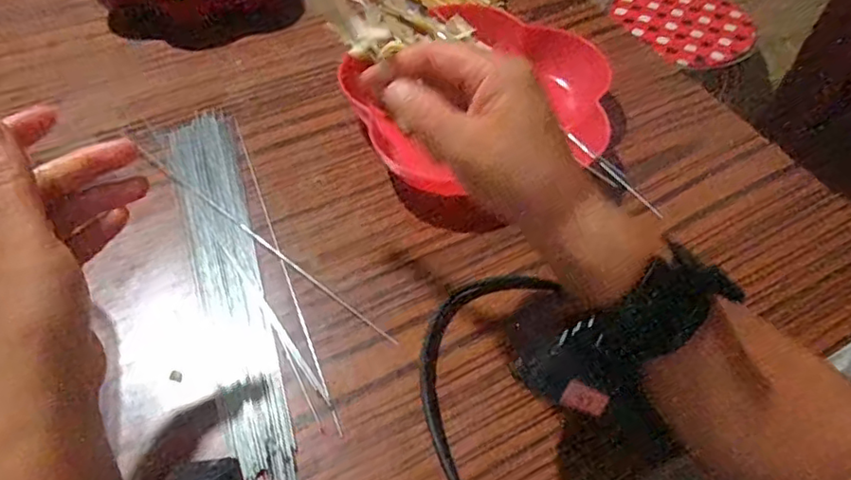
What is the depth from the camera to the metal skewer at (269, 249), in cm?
40.6
